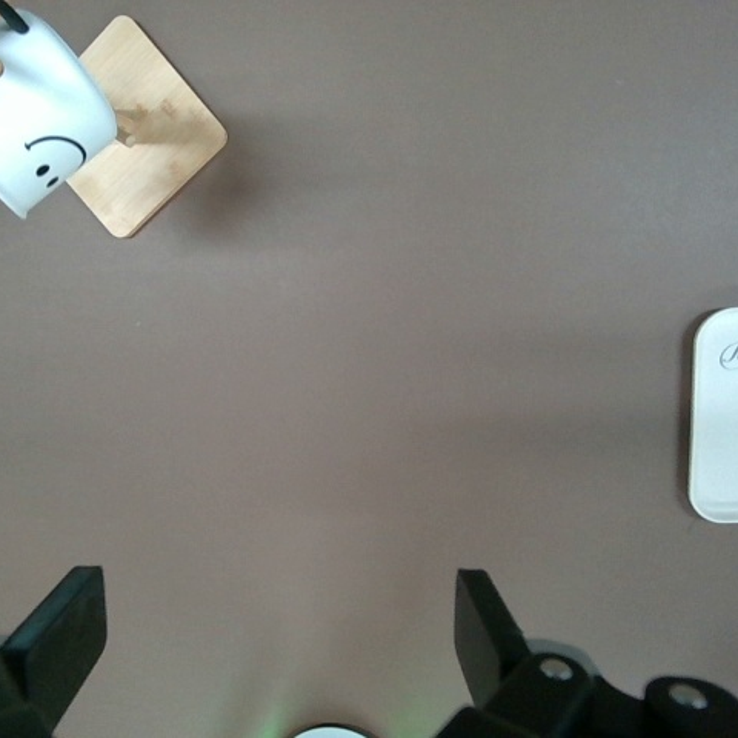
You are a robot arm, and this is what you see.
Q: Do the fingers need to come up or go down in the wrist cam's view to aim at the cup? Return JSON.
A: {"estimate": "up"}
Q: Along the approach vector, what's the offset from the TCP to the cup in cm? Return JSON.
A: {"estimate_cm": 18.5}
Q: Is the cup rightward of where the gripper currently is? Return JSON.
A: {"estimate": false}
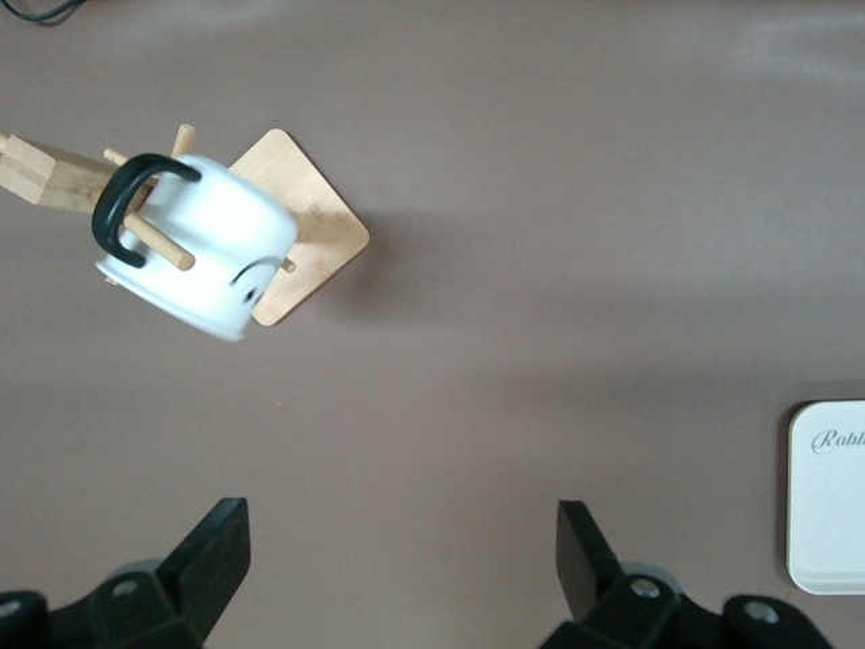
Q: Do the fingers need to come up or go down in the wrist cam's view to aim at the cup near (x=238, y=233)? Return JSON.
A: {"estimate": "up"}
Q: Along the approach vector, what's the offset from the TCP to the black handle in cm? Return JSON.
A: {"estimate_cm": 11.3}
Q: Is the cup rightward of where the gripper currently is? Return JSON.
A: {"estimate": false}
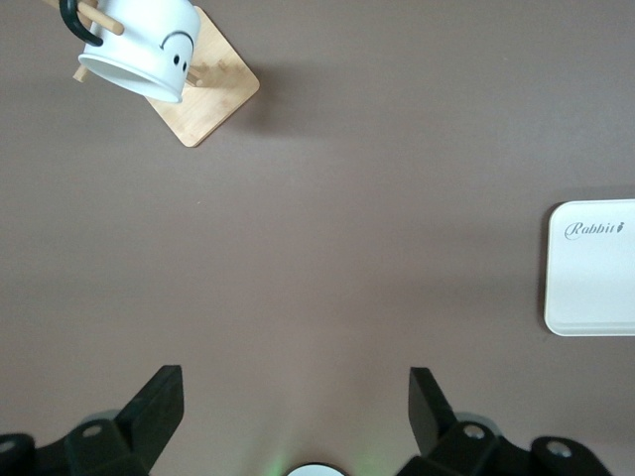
Q: Do the fingers need to come up or go down in the wrist cam's view to aim at the black handle? Return JSON.
A: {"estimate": "up"}
Q: Along the approach vector, what's the offset from the TCP to the black handle in cm? Return JSON.
A: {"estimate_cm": 16.9}
Q: Is the cup rightward of where the gripper currently is? Return JSON.
A: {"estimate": false}
